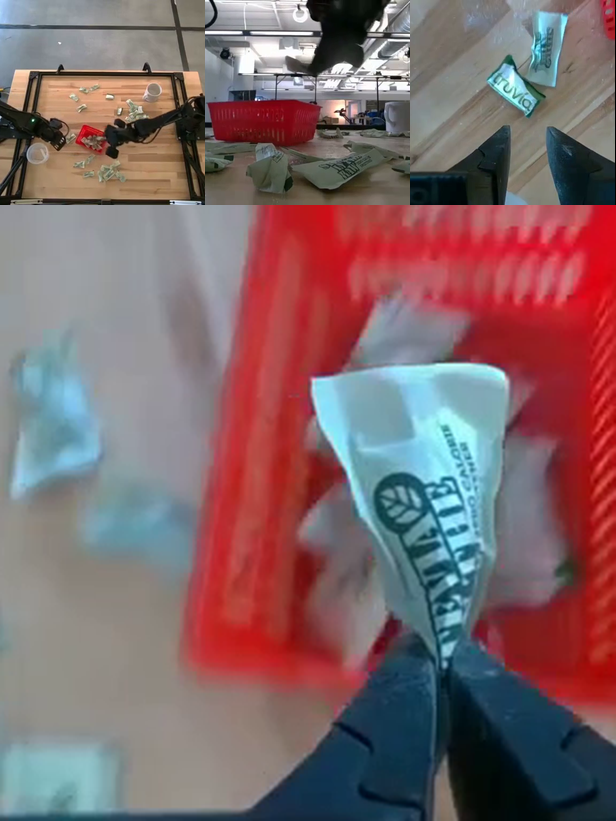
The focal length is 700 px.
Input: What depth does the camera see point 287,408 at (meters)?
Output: 0.220 m.
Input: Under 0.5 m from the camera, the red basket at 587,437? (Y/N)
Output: Y.
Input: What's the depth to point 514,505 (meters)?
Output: 0.211 m.
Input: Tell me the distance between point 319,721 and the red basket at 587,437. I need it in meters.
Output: 0.124 m.
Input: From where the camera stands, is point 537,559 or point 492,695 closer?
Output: Point 492,695.
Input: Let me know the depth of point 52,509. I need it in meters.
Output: 0.261 m.
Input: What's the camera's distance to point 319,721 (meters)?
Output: 0.212 m.
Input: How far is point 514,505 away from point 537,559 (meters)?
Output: 0.018 m.
